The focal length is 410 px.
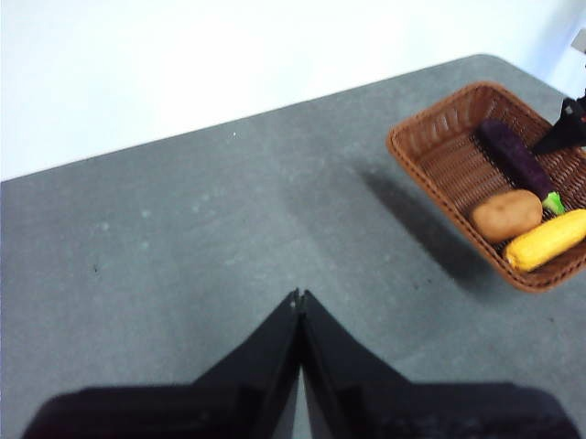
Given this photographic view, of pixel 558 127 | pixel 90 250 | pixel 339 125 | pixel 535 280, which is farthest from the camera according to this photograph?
pixel 339 125

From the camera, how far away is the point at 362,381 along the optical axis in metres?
0.077

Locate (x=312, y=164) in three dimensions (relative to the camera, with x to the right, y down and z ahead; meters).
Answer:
(0.024, -0.107, 0.785)

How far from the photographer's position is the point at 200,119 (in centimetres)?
84.8

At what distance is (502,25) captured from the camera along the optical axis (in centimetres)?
105.2

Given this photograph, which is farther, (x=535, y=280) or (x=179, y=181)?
(x=179, y=181)

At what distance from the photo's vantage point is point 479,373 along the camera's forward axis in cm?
51.6

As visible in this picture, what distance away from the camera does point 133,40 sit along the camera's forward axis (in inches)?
26.38

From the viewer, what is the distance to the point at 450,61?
1.059 meters

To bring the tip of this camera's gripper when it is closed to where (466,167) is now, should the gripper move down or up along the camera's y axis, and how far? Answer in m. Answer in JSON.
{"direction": "up", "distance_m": 0.106}

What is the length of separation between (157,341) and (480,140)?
1.804 feet

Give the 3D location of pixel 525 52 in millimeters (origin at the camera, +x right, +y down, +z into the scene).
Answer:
(632, -473, 1174)

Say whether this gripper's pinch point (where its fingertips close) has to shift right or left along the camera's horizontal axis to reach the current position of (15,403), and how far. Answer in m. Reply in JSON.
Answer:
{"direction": "left", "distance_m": 0.336}

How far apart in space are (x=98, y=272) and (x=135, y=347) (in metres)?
0.145

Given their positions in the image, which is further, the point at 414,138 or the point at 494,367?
the point at 414,138

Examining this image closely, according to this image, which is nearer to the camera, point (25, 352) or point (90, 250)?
point (25, 352)

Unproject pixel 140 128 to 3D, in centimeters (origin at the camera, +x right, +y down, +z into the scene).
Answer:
(-30.5, -17.6, 79.8)

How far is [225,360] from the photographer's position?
87 mm

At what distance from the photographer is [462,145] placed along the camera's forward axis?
2.137 ft

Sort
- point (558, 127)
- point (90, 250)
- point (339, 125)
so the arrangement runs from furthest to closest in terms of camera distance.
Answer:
point (339, 125) > point (90, 250) > point (558, 127)

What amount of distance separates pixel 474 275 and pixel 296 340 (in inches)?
22.11

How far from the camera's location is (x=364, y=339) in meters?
0.543

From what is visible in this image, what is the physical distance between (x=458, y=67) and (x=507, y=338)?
73.9cm

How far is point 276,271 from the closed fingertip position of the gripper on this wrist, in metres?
0.490

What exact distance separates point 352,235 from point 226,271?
0.204 metres

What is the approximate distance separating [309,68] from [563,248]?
0.594 meters

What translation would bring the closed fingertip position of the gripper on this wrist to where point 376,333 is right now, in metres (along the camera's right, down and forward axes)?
(0.101, 0.122, 0.416)
